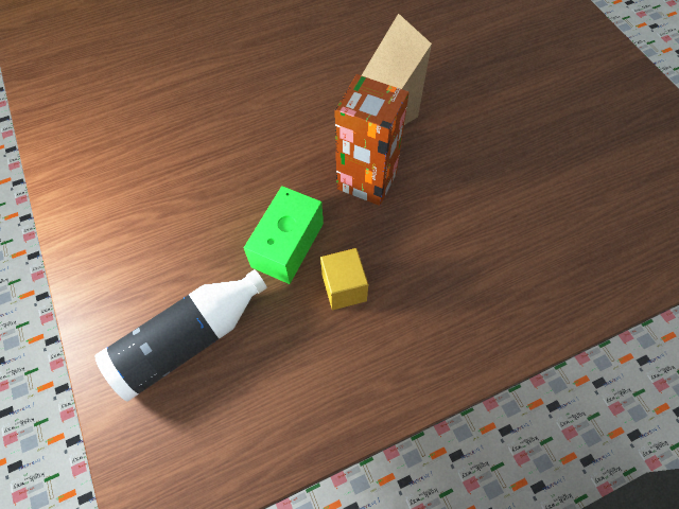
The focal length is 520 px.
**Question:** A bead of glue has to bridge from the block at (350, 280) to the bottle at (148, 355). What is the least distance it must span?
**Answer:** about 8 centimetres

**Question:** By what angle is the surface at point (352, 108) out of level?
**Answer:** about 1°

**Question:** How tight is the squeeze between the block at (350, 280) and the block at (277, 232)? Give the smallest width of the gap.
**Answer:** about 4 centimetres

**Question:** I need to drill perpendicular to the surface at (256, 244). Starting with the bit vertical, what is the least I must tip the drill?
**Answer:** about 0°

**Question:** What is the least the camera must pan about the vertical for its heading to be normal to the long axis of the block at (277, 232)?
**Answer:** about 65°

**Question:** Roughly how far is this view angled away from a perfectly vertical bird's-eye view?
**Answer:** about 26°

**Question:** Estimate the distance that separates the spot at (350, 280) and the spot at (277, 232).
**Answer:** about 12 centimetres

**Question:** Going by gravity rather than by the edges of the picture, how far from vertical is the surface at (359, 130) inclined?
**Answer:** about 0°

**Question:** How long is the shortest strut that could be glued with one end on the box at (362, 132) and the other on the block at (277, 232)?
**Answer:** about 6 centimetres

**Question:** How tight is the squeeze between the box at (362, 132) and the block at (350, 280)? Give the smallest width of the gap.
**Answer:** about 11 centimetres

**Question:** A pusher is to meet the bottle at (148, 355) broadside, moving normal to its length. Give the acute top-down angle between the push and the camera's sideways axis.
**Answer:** about 54°

